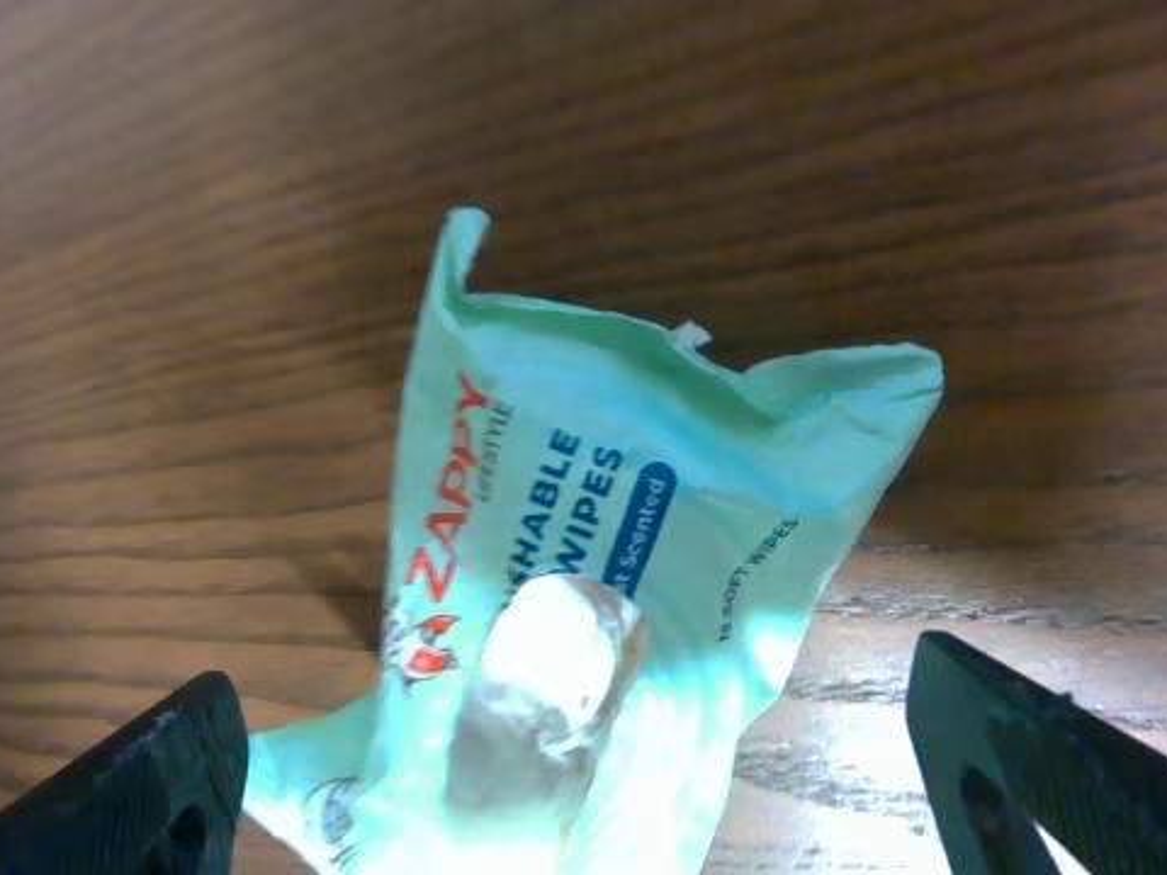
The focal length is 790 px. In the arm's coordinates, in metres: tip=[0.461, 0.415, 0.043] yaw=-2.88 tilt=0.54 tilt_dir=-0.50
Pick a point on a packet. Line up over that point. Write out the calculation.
Packet: at (616, 463)
Going straight down, the gripper lands at: (578, 695)
Gap right in the image ≈ 0.005 m
Gap up in the image ≈ 0.031 m
Image right, in the arm's axes = (cos(yaw), sin(yaw)) = (cos(-2.88), sin(-2.88)) = (-0.966, -0.259)
Image up, in the arm's axes = (-sin(yaw), cos(yaw)) = (0.259, -0.966)
Move = gap right · image right + gap up · image up = 0.005 · (-0.966, -0.259) + 0.031 · (0.259, -0.966) = (0.003, -0.031) m
New position = tip + move = (0.461, 0.415) + (0.003, -0.031) = (0.464, 0.384) m
Distance to move = √(0.003² + (-0.031)²) = 0.031 m
Lined up before the move (within 0.02 m)? 0.031 ≥ 0.02, so no
